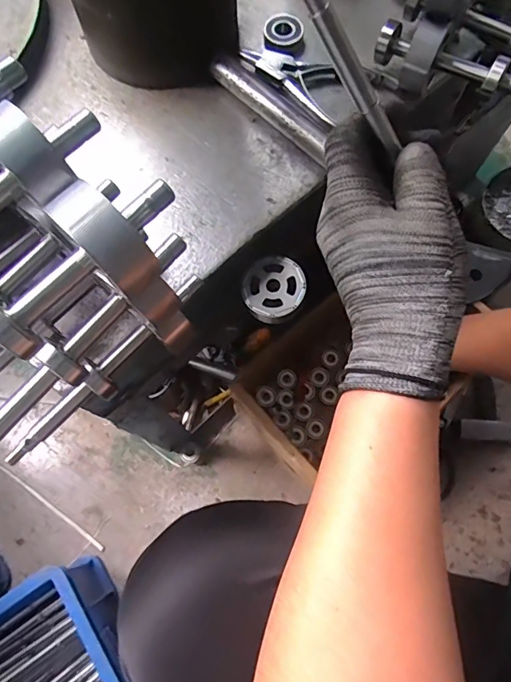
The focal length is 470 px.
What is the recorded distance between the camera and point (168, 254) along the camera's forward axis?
0.261 metres

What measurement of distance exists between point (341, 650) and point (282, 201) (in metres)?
0.289

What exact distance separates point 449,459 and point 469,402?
0.307 ft

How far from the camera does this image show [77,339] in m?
0.248

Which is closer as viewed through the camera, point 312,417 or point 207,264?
point 207,264

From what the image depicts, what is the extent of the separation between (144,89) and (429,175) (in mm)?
272

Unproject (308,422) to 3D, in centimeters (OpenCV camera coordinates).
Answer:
(8.2, 12.5, 73.0)

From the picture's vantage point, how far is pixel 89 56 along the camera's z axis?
1.343 feet

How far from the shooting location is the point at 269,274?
0.386m

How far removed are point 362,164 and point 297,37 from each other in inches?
8.74

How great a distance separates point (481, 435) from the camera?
72.8 cm

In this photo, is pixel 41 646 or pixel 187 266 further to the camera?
pixel 41 646

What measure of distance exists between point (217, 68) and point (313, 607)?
0.391 m

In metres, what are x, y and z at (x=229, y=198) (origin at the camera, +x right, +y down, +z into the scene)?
(-0.020, -0.111, 0.368)

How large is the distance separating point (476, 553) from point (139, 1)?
0.777 metres

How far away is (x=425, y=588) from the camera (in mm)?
223

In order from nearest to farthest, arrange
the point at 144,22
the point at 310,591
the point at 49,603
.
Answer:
the point at 310,591, the point at 144,22, the point at 49,603

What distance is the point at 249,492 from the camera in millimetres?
730

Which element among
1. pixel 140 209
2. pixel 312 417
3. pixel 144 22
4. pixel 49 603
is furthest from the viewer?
pixel 312 417

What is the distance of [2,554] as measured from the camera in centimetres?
70.5

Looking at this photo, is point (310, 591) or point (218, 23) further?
point (218, 23)

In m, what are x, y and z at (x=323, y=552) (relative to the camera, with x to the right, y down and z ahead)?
(0.034, 0.104, 0.235)

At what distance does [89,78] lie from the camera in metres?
0.404
